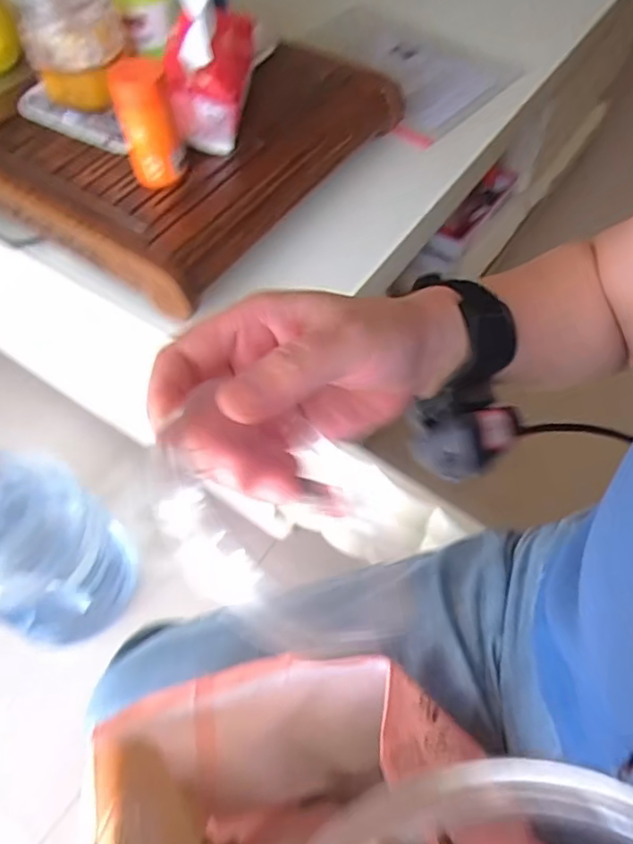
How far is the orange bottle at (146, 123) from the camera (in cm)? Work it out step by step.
Opposite edges: (128, 56), (162, 189)
Real size ≈ 13.4 cm
Size in pixels = √((162 - 128)² + (189 - 56)²) = 137 px
Focal length ≈ 600 px
Depth = focal length × real size / size in pixels = 600 × 13.4 / 137 = 58.7 cm
